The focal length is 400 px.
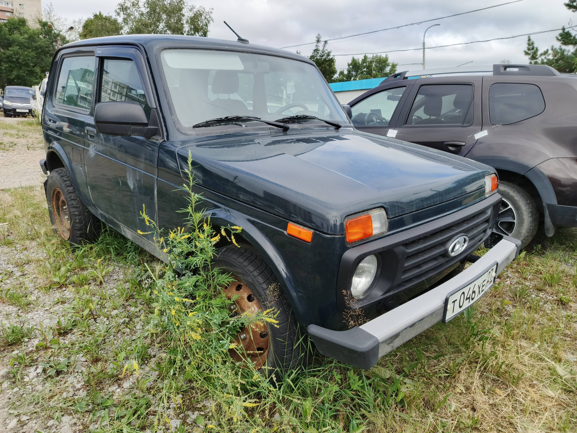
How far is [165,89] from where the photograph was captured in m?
2.49

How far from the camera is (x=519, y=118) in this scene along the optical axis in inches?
159

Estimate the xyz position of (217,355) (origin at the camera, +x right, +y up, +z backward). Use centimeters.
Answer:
(-36, -71, -202)

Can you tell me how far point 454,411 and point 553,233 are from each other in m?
2.56

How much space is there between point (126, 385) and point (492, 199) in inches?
97.4

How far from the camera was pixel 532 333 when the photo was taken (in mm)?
2701

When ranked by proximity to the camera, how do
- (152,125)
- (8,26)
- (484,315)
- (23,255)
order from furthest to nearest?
(8,26), (23,255), (484,315), (152,125)

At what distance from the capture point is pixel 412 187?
6.41 ft

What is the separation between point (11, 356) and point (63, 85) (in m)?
2.67

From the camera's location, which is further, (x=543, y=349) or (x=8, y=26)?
(x=8, y=26)

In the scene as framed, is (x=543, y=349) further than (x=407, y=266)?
Yes

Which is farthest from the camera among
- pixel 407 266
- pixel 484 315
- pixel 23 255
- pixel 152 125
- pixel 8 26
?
pixel 8 26

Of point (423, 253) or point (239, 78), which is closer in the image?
point (423, 253)

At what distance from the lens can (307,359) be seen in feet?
6.84

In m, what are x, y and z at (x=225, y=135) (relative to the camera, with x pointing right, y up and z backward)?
(-0.40, 0.51, -2.51)

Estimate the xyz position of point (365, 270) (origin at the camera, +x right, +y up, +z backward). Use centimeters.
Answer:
(35, -25, -183)

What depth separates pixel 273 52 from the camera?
3.26 metres

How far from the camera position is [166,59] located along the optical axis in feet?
8.50

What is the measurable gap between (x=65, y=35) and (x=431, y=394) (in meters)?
60.0

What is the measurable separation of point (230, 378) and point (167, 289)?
1.85 feet

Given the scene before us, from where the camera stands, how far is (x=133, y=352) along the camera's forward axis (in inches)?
96.0

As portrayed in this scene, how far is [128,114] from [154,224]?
0.70 meters

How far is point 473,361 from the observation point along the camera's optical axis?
2.47 meters
